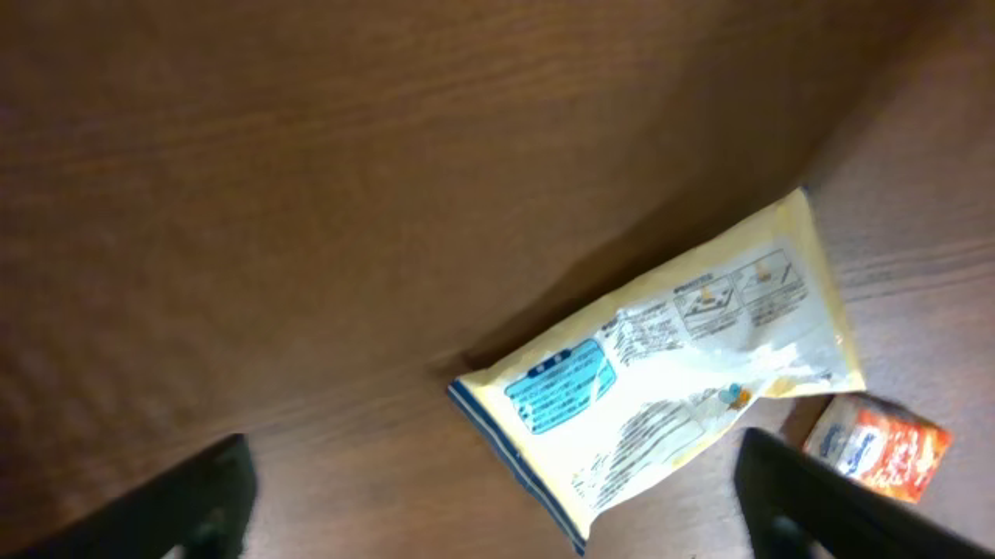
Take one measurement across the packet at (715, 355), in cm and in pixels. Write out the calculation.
Physical span ≈ 20.3 cm
Edge pixels: (511, 470), (834, 289)
Span in pixels = sqrt((834 - 511)^2 + (470 - 289)^2) = 370 px
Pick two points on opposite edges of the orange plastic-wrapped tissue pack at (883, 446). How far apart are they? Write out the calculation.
Physical span ≈ 7.7 cm
Edge pixels: (822, 414), (934, 473)
Span in pixels = sqrt((934 - 822)^2 + (473 - 414)^2) = 127 px
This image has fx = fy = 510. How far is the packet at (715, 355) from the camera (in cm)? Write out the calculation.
Distance = focal length * physical span / span in pixels = 510 * 20.3 / 370 = 28.0 cm
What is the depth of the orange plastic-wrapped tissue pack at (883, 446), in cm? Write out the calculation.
Distance = focal length * physical span / span in pixels = 510 * 7.7 / 127 = 30.9 cm
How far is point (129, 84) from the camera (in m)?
0.246
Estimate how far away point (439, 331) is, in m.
0.295
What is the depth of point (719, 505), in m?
0.349
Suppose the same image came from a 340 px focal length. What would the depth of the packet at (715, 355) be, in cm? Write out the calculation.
Distance = focal length * physical span / span in pixels = 340 * 20.3 / 370 = 18.7 cm
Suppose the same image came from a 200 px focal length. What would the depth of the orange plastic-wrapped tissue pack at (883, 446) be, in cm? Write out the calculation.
Distance = focal length * physical span / span in pixels = 200 * 7.7 / 127 = 12.1 cm
